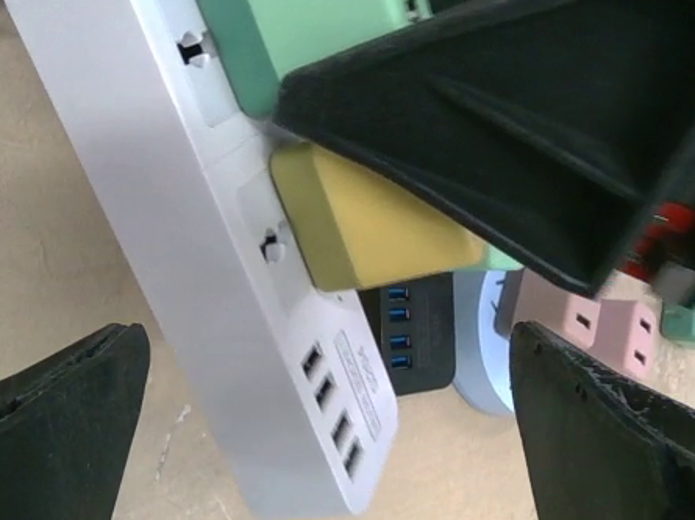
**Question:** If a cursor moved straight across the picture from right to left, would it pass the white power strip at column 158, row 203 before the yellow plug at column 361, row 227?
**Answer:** no

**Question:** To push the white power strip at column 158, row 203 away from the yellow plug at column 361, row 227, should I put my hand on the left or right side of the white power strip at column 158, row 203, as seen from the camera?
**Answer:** right

